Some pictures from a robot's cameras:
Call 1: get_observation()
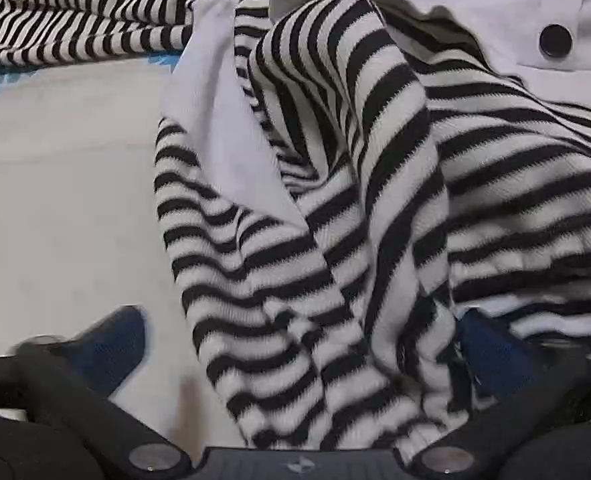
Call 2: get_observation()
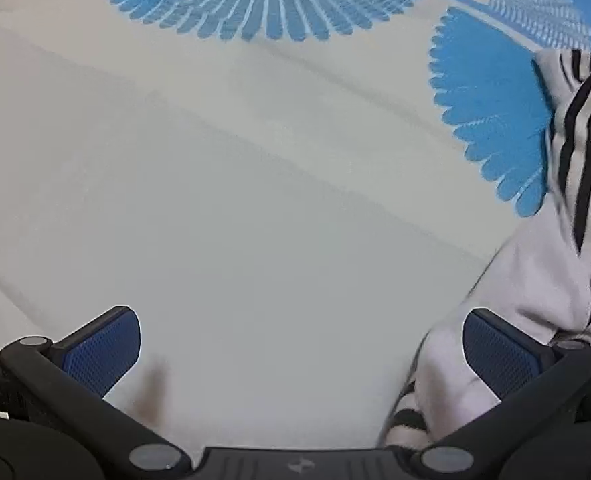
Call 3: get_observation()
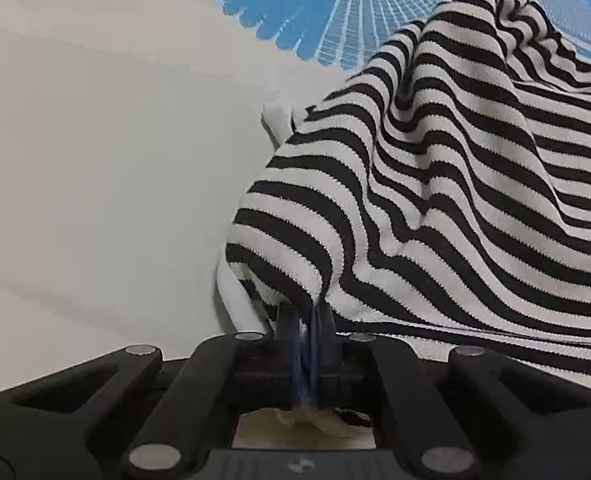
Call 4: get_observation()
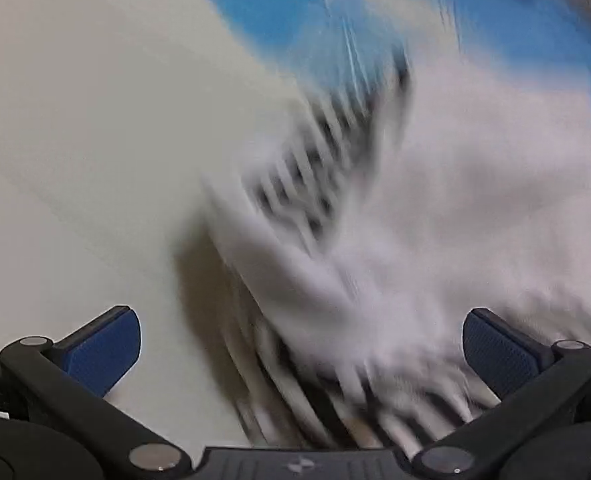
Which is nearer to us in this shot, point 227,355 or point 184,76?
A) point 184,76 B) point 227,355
B) point 227,355
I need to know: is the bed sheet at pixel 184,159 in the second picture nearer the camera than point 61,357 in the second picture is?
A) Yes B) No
B) No
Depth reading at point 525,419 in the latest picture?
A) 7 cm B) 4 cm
A) 7 cm
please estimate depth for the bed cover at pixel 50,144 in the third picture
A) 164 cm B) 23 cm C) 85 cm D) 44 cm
B) 23 cm
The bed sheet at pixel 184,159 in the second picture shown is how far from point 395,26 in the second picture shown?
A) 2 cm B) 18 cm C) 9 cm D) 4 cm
B) 18 cm
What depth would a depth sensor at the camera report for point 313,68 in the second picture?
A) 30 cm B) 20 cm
A) 30 cm
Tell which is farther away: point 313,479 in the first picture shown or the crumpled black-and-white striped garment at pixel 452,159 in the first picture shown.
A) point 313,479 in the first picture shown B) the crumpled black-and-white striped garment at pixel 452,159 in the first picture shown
B) the crumpled black-and-white striped garment at pixel 452,159 in the first picture shown
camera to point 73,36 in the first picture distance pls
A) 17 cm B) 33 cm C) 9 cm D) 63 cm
B) 33 cm
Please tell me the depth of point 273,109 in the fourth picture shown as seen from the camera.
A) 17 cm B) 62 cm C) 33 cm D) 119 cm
C) 33 cm
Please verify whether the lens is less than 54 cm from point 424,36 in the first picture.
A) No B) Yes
B) Yes
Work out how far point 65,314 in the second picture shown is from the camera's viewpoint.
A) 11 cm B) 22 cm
B) 22 cm
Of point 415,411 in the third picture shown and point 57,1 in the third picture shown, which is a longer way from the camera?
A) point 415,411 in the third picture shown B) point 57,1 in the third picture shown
B) point 57,1 in the third picture shown
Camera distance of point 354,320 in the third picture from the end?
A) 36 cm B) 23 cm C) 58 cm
B) 23 cm
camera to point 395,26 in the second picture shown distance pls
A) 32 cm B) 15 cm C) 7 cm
A) 32 cm
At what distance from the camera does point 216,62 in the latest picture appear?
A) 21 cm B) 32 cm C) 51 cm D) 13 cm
B) 32 cm
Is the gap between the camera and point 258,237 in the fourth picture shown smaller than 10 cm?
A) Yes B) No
B) No
